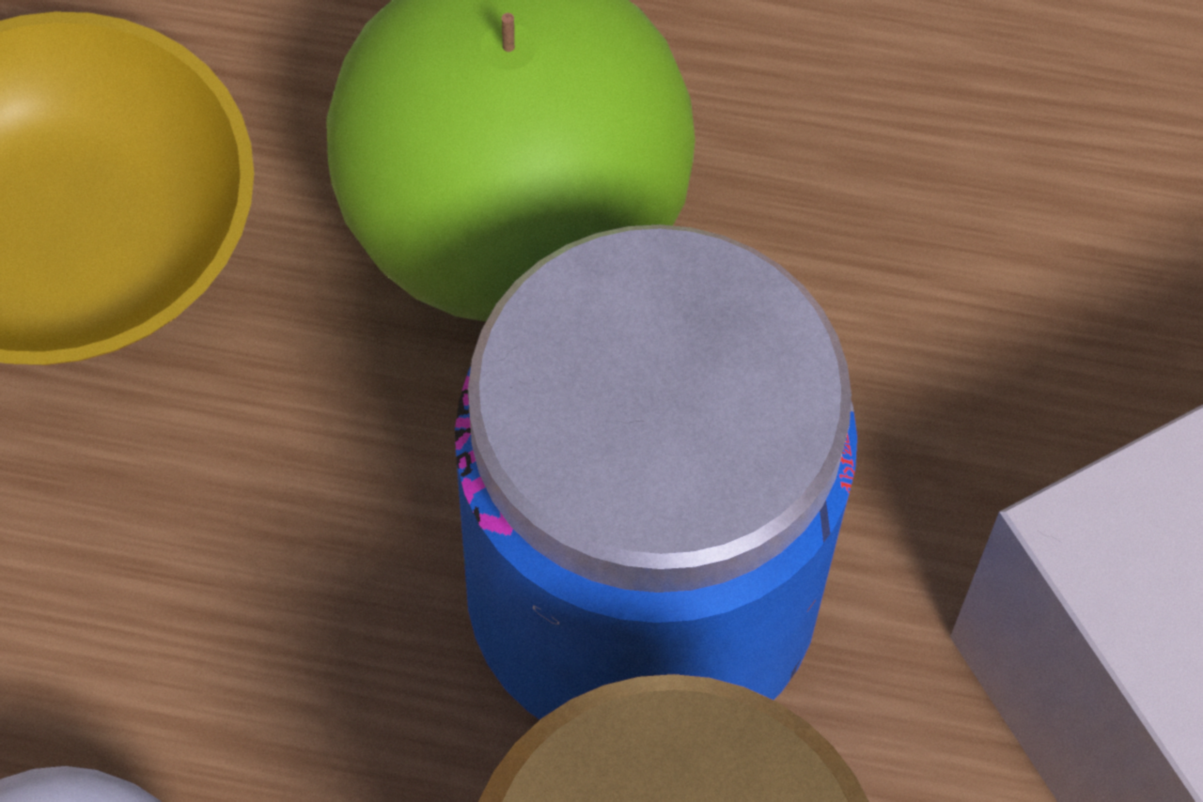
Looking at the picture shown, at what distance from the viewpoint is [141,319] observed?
0.562 metres

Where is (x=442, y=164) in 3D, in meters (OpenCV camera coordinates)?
(-0.032, -0.047, 0.521)

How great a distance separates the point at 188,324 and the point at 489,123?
0.322ft

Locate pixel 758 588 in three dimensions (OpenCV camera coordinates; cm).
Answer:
(2.8, 3.4, 46.4)

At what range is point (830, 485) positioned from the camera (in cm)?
46.2

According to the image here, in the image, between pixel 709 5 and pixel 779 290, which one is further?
pixel 709 5

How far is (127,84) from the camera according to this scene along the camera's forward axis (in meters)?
0.589

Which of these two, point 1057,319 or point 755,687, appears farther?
point 1057,319

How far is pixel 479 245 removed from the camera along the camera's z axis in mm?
526

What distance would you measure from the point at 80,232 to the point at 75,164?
0.018 m

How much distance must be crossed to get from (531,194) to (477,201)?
11mm

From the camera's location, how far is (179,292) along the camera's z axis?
56.4 centimetres

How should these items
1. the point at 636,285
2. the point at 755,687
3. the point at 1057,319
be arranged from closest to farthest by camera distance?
the point at 636,285, the point at 755,687, the point at 1057,319

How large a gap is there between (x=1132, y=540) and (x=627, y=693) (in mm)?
120

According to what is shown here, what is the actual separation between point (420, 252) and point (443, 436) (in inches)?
2.00

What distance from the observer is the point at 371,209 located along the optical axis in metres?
0.534

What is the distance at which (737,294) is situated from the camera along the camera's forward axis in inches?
18.45

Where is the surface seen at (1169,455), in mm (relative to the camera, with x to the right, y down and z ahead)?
(108, 10, 491)

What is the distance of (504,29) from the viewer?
516mm

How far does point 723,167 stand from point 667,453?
0.156 m

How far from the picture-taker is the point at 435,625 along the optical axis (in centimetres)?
54.6

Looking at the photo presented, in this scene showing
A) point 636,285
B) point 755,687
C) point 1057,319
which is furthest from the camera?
point 1057,319

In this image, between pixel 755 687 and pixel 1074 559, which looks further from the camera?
pixel 755 687
